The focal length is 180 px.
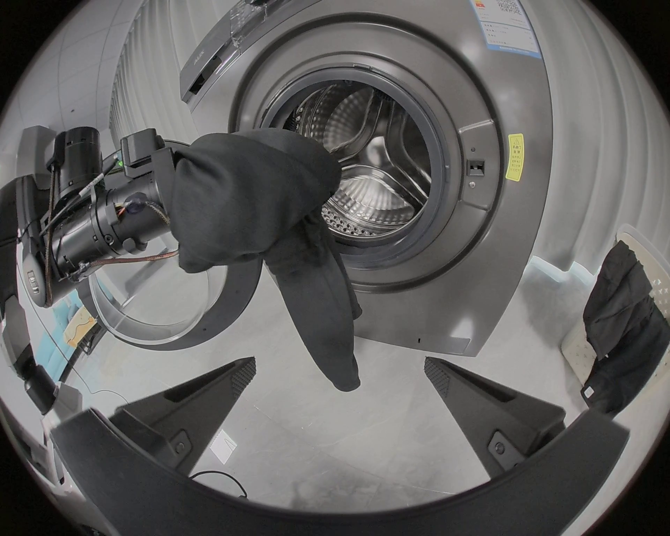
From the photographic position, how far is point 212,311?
0.358 metres

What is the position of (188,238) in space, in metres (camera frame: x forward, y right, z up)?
(0.092, -0.090, 0.018)

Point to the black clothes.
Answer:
(622, 328)

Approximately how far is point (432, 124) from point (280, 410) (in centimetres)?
68.0

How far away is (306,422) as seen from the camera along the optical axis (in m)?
0.383

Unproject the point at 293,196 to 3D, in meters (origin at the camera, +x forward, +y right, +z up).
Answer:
(0.117, -0.028, 0.049)

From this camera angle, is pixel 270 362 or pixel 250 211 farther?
pixel 270 362

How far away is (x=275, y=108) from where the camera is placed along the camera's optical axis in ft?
0.683

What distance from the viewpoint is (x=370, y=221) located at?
1.884 ft

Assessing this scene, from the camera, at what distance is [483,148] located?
0.145 m

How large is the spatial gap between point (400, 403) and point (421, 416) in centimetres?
6.0

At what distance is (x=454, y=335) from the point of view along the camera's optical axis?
348 millimetres

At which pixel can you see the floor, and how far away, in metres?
[283,342], 0.611 metres

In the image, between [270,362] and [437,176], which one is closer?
[437,176]

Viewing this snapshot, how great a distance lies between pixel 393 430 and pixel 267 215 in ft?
1.640

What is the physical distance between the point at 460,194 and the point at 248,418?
720 mm

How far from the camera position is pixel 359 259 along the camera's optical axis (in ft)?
1.073

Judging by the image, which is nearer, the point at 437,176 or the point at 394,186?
the point at 437,176

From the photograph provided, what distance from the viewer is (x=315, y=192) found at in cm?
13.2
